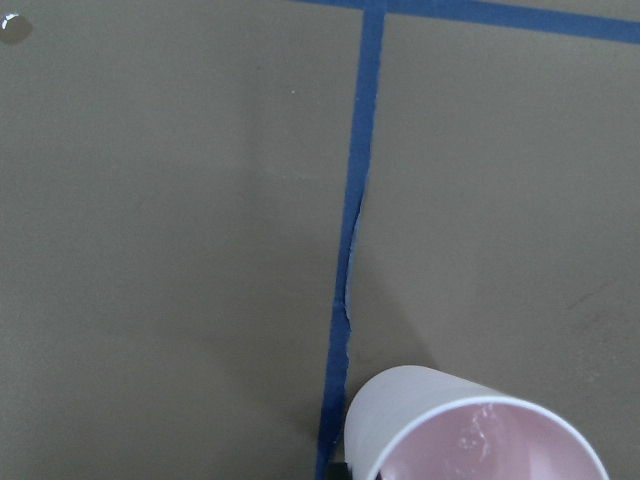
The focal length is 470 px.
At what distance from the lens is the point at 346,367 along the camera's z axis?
212mm

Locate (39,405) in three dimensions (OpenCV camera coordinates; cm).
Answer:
(-12.6, 7.3, 20.7)

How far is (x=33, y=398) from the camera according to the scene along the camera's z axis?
0.679 ft

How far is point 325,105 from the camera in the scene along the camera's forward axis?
0.208 m

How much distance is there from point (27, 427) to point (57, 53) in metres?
0.166

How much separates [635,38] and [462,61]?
0.269 feet

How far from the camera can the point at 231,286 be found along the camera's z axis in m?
0.209

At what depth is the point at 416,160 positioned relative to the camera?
210 millimetres

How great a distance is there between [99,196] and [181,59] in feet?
0.231

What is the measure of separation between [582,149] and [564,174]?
0.014 m

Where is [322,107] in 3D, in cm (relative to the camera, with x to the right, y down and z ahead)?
(0.1, -6.0, 20.8)

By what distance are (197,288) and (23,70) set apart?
122mm

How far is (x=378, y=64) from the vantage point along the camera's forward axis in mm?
208

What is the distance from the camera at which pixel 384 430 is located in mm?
160

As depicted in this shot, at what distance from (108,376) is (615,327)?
234 mm

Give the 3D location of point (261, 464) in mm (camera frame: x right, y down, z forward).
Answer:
(-27, 101, 212)

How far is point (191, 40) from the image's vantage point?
20.4 cm

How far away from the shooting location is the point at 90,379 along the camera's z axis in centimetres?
20.8
